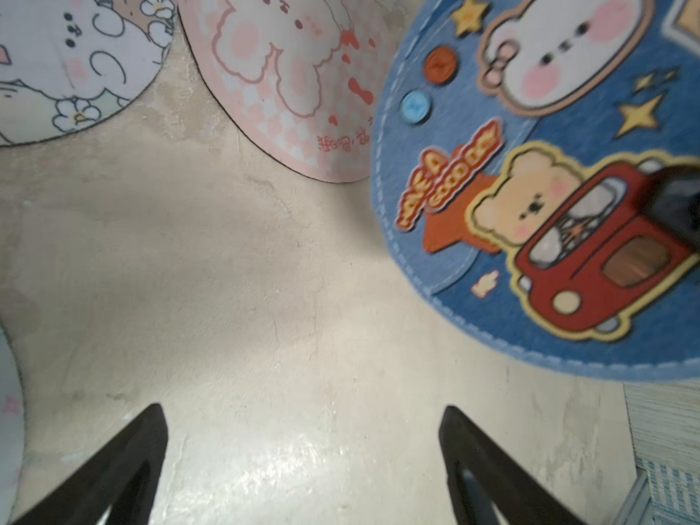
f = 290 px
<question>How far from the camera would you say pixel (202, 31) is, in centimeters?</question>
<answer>14.4 centimeters.</answer>
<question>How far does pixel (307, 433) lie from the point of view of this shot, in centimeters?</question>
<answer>16.5 centimeters.</answer>
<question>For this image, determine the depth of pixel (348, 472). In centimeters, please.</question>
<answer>18.0 centimeters.</answer>
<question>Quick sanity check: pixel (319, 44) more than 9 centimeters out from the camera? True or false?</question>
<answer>True.</answer>
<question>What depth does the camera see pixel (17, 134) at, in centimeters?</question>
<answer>9.3 centimeters.</answer>
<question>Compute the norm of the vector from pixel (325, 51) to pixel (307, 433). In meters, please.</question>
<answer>0.228 meters.</answer>
